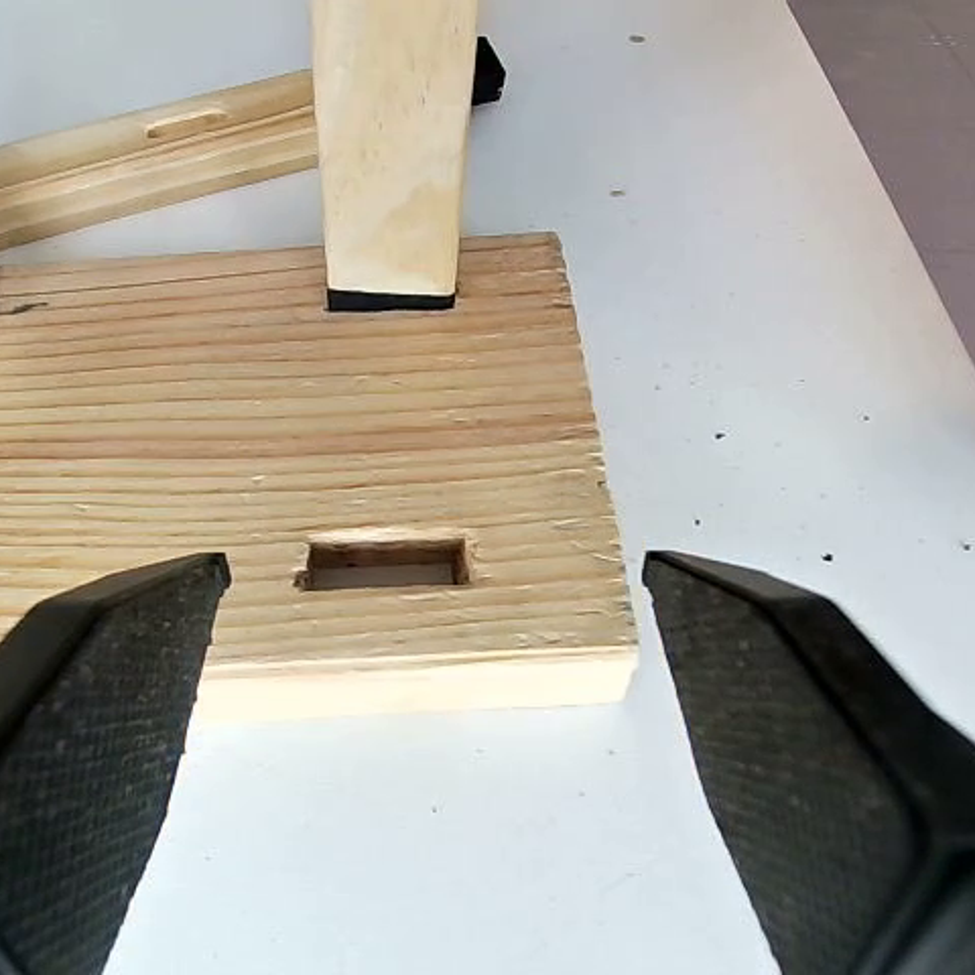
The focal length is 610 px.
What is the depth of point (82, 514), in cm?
14.9
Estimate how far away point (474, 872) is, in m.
0.126
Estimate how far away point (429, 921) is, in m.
0.122
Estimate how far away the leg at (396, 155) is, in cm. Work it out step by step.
Physical span ≈ 3.6 cm
Edges: (319, 155), (464, 155)
Span in pixels = 464 − 319 = 145 px
Depth = focal length × physical span ÷ span in pixels = 610 × 3.6 ÷ 145 = 15.1 cm
